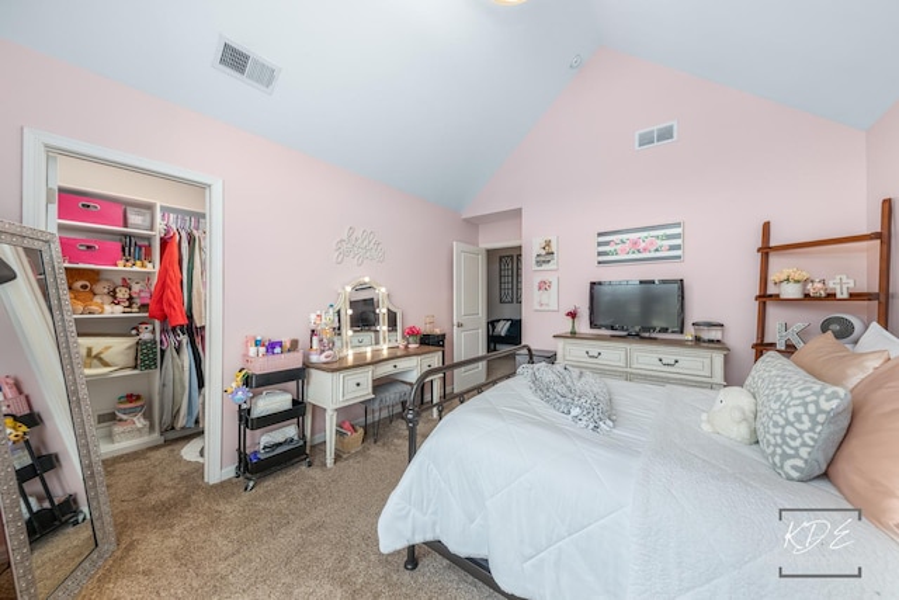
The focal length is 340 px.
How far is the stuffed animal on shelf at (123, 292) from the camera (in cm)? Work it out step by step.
Opposite edges: (125, 277), (125, 312)
True size ≈ 28.6 cm
Apparent size = 312 − 277 = 35 px
Depth = focal length × true size / apparent size = 340 × 28.6 / 35 = 277.8 cm
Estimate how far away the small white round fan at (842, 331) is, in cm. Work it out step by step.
Opposite edges: (823, 318), (860, 337)
True size ≈ 28.0 cm
Apparent size = √((860 − 823)² + (337 − 318)²) = 42 px
Depth = focal length × true size / apparent size = 340 × 28.0 / 42 = 226.7 cm
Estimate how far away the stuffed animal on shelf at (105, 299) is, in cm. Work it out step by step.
Opposite edges: (106, 279), (106, 314)
True size ≈ 27.4 cm
Apparent size = 314 − 279 = 35 px
Depth = focal length × true size / apparent size = 340 × 27.4 / 35 = 266.2 cm
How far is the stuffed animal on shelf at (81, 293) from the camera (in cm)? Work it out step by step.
Opposite edges: (83, 268), (83, 314)
True size ≈ 35.5 cm
Apparent size = 314 − 268 = 46 px
Depth = focal length × true size / apparent size = 340 × 35.5 / 46 = 262.4 cm
